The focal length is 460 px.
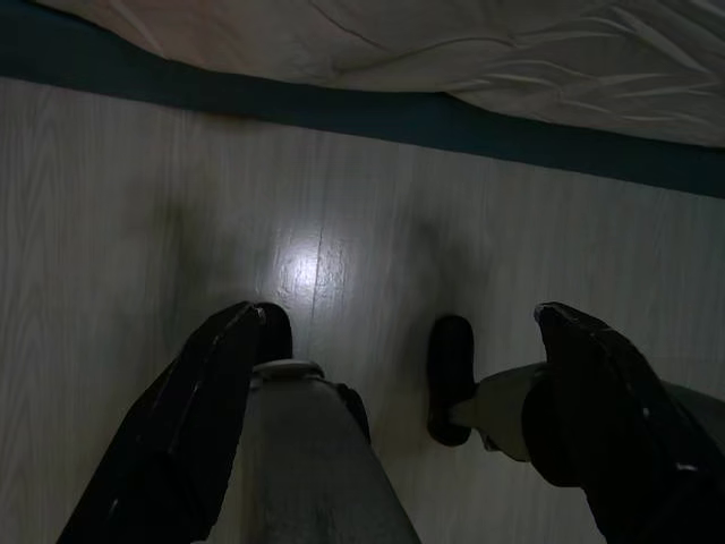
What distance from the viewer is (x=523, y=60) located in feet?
1.109

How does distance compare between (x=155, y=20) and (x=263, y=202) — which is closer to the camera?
(x=155, y=20)

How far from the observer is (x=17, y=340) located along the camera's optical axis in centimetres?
56.6

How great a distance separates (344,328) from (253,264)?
0.153m

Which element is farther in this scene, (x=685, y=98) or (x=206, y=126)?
(x=206, y=126)

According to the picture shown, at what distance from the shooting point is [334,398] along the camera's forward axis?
0.262 m

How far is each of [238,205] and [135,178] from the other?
0.130m

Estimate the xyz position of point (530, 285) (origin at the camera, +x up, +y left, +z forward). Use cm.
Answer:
(-2.2, -25.0, 70.2)

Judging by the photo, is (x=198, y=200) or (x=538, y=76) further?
(x=198, y=200)

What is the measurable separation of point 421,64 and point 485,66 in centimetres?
4.8

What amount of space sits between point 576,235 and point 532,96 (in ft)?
1.263

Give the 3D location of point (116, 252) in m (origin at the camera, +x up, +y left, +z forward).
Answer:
(0.024, 0.317, 0.584)

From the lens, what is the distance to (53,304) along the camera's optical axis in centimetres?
57.1

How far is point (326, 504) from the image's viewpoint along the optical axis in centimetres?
16.3

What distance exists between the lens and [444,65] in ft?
1.149

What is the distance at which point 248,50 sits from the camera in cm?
32.3

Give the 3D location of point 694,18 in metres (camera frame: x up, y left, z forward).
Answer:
(0.156, -0.204, 0.285)

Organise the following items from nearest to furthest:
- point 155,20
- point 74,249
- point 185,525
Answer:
point 185,525, point 155,20, point 74,249

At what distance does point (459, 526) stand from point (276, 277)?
46.2 cm

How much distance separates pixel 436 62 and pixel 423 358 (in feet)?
1.428

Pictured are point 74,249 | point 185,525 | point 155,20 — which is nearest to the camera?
point 185,525

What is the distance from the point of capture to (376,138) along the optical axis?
2.033ft

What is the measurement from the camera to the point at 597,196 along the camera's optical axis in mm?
724
